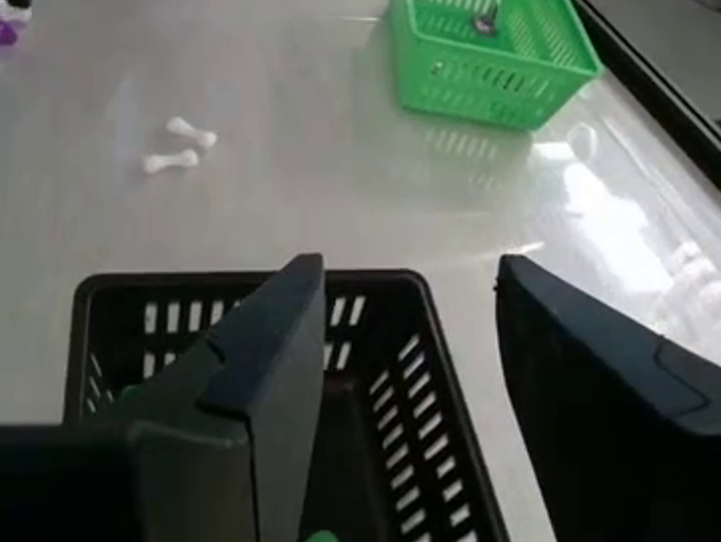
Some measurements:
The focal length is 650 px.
(1) Must the jaws be moved left so they line up with the green basket at column 498, row 77? Return a boolean.
Solution: false
(2) Give the vertical distance between the gripper's pointing direction and the black basket at column 400, row 487 in the hand-mounted camera view.
Solution: down by 0.113 m
(3) What is the projected distance from the fingertips to the green basket at column 498, row 77 along the approach direction?
Solution: approximately 0.259 m
(4) Please estimate how far the black basket at column 400, row 487 lies ahead of the gripper tips along its pointing axis.
Solution: approximately 0.068 m
